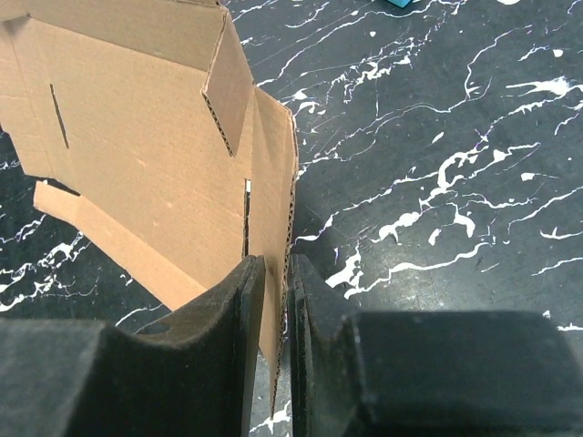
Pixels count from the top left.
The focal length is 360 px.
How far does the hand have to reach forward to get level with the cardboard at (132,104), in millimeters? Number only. 93
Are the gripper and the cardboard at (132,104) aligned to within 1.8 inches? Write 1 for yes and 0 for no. 0
